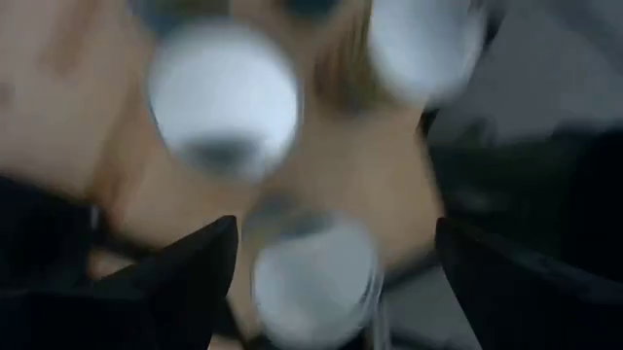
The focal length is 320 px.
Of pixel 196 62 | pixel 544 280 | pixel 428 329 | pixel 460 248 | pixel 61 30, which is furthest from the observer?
pixel 428 329

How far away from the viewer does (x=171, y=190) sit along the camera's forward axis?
0.36 metres

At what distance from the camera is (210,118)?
0.446 ft

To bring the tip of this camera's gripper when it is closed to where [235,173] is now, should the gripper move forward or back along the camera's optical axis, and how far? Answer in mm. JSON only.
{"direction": "forward", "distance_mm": 32}

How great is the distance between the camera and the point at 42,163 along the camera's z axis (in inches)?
12.67

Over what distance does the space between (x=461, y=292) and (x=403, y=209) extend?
19.5cm

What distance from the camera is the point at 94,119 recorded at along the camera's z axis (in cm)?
33.2

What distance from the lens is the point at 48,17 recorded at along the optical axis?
31.3 centimetres

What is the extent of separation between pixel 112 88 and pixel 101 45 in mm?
45

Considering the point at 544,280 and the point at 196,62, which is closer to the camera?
the point at 544,280

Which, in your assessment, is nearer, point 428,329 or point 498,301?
point 498,301

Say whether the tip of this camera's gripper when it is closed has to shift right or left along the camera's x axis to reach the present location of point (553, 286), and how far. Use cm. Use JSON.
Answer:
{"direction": "right", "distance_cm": 3.7}

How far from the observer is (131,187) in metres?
0.35

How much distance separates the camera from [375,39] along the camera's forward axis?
158 mm

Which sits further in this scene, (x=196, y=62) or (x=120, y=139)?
(x=120, y=139)

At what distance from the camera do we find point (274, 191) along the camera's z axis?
0.25 m

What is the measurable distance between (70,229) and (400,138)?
343mm

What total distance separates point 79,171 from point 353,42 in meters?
0.32

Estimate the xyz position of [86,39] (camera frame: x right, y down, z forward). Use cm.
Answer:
(-23.6, -14.4, 32.3)

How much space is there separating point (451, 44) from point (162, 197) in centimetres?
32.5

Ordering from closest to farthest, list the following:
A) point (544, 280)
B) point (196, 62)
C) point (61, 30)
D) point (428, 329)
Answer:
point (544, 280) < point (196, 62) < point (61, 30) < point (428, 329)

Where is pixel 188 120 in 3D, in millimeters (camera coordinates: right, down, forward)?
(-53, -25, 134)

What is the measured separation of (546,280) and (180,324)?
0.256ft

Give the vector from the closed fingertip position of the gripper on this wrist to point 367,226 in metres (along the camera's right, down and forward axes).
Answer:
(0.037, 0.022, 0.164)

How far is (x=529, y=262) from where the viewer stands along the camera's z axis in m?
0.07

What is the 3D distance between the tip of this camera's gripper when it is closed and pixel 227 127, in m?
0.07

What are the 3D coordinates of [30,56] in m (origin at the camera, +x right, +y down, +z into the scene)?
(-0.282, -0.121, 0.312)
